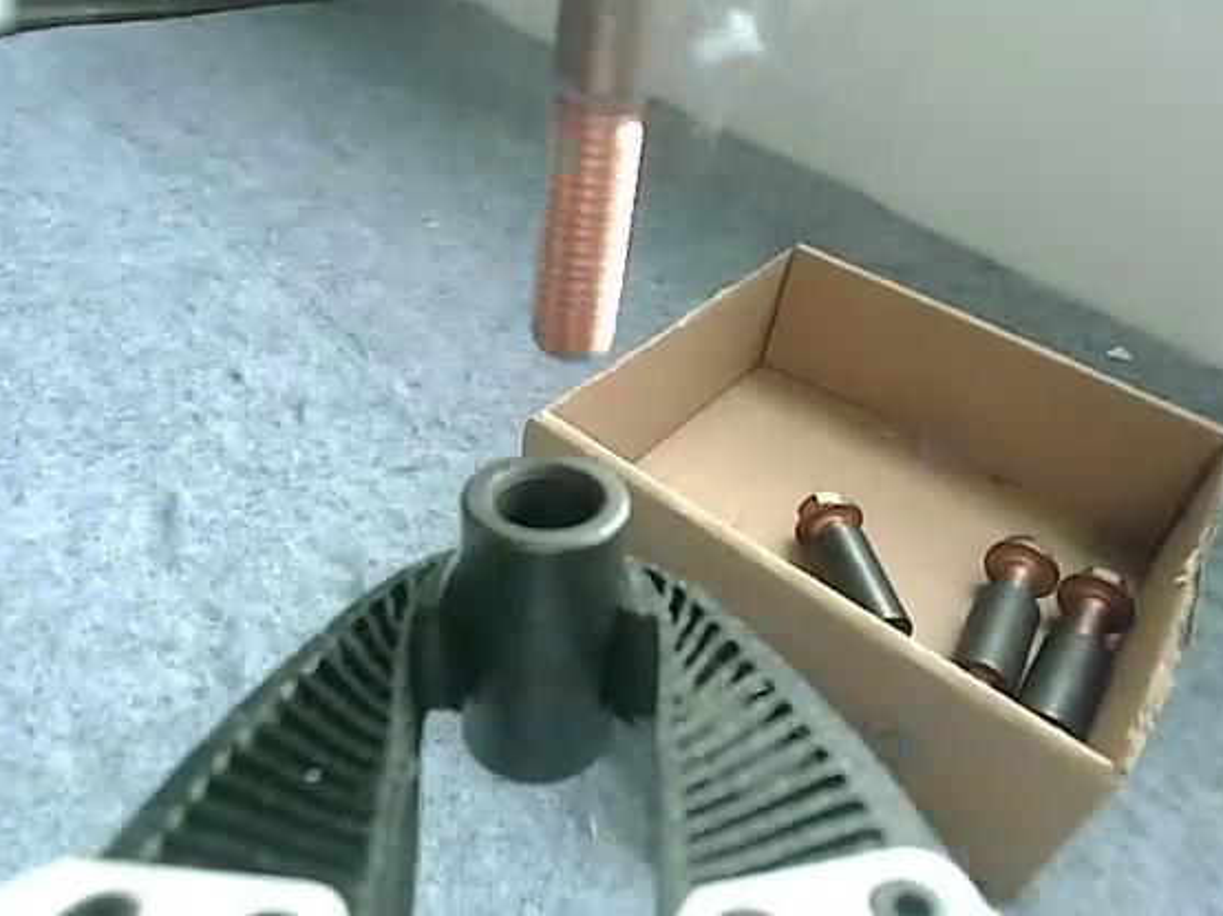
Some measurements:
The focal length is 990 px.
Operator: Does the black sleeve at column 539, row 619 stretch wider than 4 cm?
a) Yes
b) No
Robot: b)
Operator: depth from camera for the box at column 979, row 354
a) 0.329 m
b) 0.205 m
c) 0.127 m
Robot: a)
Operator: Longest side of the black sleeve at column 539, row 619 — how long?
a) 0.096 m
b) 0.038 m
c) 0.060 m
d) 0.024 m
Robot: b)
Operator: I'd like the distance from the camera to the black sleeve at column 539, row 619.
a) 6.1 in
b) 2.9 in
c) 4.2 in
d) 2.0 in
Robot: c)
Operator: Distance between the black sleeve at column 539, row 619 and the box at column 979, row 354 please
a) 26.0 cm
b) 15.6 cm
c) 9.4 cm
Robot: a)
